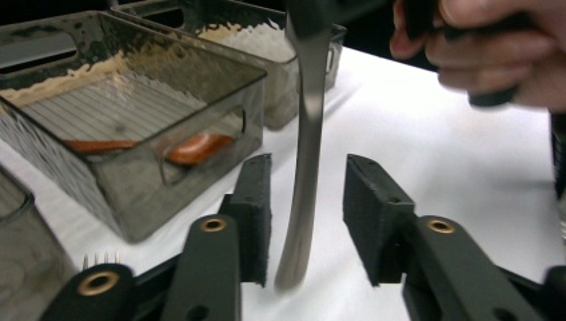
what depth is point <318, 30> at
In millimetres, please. 99
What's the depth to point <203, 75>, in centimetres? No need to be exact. 30
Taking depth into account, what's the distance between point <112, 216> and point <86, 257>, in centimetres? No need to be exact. 4
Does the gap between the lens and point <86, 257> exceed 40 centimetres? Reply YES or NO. NO.
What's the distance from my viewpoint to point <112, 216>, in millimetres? 182
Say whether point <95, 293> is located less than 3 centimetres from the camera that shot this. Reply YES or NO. NO.
